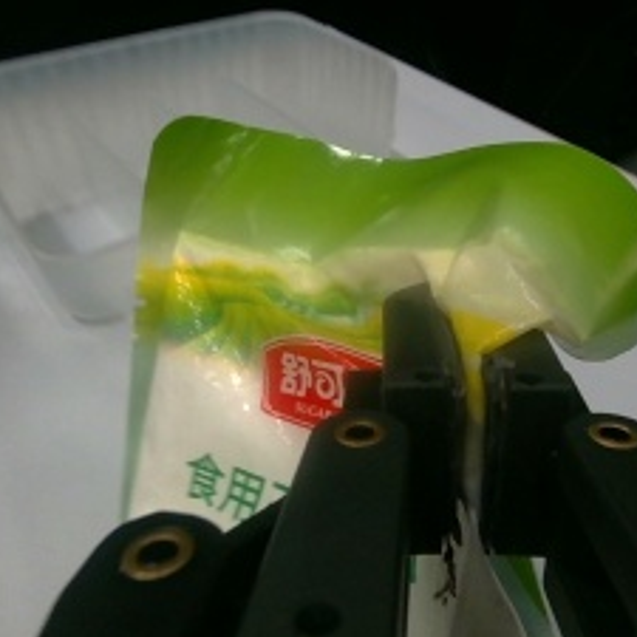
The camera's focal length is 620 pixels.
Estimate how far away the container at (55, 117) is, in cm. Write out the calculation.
Physical size ≈ 24.1 cm
Edges: (6, 213), (318, 23)
Size in the image = √((318 − 6)² + (213 − 23)²) = 365 px
Depth = focal length × physical size ÷ size in the image = 620 × 24.1 ÷ 365 = 40.9 cm
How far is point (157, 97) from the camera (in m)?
0.411
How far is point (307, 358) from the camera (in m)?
0.116
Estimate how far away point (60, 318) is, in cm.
33.0
